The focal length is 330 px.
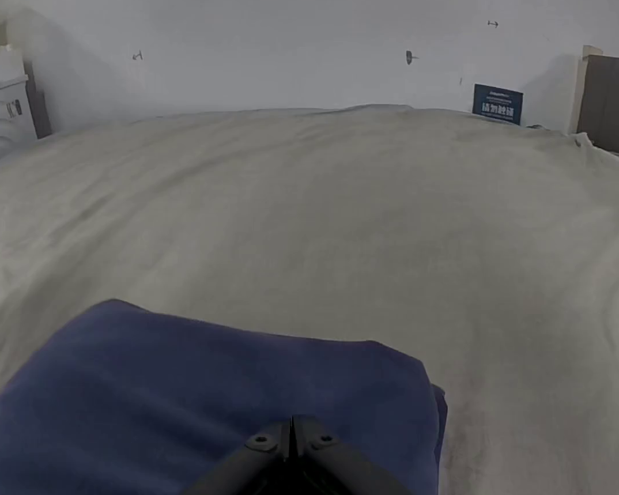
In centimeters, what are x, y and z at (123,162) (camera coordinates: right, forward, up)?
(-32.8, 51.0, 15.7)

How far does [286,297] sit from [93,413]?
0.141 meters

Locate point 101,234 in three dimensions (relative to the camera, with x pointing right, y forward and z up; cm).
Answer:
(-21.7, 29.9, 1.8)

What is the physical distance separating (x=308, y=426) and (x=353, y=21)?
3.687ft

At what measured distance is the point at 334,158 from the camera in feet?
1.490

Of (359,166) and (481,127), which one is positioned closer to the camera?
(359,166)

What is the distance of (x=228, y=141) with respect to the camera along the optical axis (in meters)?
0.575

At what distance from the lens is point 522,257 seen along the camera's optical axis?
251 millimetres

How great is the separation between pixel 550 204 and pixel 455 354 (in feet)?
0.951

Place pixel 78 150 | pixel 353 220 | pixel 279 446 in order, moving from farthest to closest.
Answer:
pixel 78 150 → pixel 353 220 → pixel 279 446

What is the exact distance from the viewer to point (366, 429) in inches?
4.32

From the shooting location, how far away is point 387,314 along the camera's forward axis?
0.675ft

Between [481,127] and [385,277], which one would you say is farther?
[481,127]

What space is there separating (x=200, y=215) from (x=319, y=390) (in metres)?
0.247

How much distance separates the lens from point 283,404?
120mm

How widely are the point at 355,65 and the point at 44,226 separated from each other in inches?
38.50

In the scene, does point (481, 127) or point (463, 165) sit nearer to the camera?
point (463, 165)

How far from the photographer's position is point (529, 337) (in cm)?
18.0

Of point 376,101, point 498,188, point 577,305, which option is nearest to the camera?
point 577,305

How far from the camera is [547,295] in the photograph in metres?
0.211

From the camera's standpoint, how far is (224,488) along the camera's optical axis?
5.9 centimetres

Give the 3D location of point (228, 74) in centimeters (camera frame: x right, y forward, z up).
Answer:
(-27.8, 103.8, 61.8)

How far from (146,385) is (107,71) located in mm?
1457
